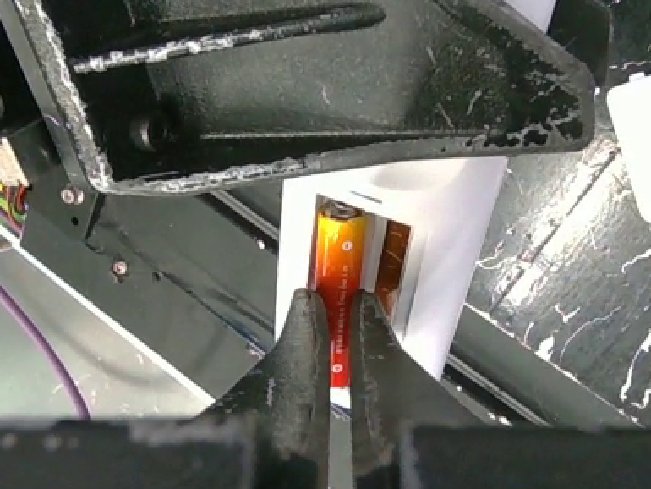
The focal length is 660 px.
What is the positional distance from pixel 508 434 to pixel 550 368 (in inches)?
12.54

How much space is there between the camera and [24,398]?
0.530 m

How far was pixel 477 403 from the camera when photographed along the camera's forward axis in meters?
0.353

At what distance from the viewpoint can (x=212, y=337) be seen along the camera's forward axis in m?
0.416

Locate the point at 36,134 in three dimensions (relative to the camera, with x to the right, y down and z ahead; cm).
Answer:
(-4.9, -1.9, 11.4)

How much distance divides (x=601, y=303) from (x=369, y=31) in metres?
0.248

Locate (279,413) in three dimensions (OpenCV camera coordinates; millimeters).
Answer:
(-6, 21, 83)

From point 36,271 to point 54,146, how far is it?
1.274ft

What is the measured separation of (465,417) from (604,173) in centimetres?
23.6

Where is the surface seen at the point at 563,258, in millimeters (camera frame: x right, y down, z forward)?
(112, 6, 306)

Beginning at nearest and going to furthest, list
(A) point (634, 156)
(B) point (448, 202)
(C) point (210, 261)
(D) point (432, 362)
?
(B) point (448, 202)
(D) point (432, 362)
(A) point (634, 156)
(C) point (210, 261)

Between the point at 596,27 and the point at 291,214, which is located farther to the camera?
the point at 291,214

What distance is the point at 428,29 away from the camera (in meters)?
0.095

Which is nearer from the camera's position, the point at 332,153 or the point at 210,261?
the point at 332,153

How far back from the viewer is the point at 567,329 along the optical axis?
1.041 feet

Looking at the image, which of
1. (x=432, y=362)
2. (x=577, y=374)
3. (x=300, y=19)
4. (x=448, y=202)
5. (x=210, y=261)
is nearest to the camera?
(x=300, y=19)

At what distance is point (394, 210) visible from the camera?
0.415ft

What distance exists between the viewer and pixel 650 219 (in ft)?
0.910

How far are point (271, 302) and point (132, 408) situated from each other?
160mm

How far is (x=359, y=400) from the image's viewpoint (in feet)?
0.287

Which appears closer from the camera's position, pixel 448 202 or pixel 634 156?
pixel 448 202

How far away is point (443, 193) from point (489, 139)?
0.072ft

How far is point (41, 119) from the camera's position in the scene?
0.375ft
